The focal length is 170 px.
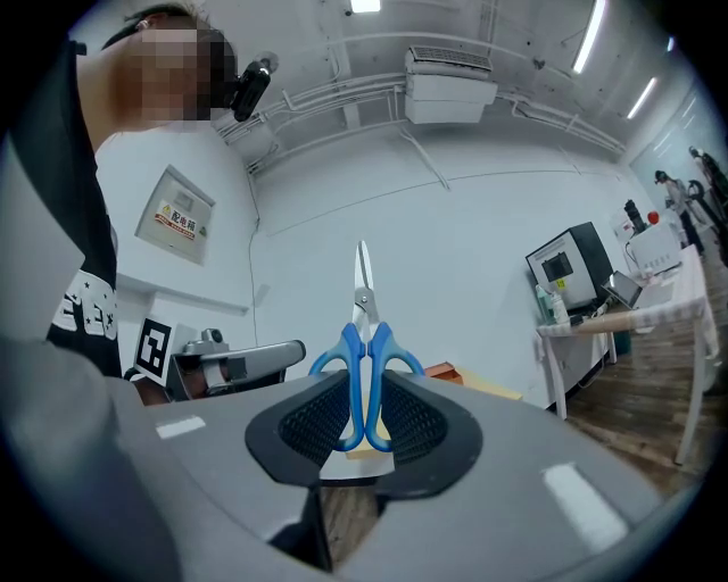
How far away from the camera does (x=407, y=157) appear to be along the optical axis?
1.487 metres

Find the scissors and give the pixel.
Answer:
[364,342]

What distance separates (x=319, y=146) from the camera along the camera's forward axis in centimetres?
160.3

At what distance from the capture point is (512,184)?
1264mm

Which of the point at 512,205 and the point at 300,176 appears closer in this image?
the point at 512,205

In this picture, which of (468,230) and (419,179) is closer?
(468,230)

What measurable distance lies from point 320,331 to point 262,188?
1.765 meters

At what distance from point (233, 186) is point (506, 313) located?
249.9 centimetres

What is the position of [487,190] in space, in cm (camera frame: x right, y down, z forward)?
(114.3, -91.5, 127.4)

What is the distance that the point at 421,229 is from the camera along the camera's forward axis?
1.250 meters

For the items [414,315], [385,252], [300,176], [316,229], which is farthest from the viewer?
[300,176]

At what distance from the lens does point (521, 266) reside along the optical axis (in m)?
1.059

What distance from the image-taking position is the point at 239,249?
1202 millimetres

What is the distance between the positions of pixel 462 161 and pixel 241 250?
89.60 inches

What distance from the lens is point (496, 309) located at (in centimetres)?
101.5

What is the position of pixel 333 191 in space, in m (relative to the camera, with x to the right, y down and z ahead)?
(-0.292, -0.904, 1.466)

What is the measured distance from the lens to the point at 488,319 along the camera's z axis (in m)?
1.008

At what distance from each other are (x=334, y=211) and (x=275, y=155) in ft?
3.675
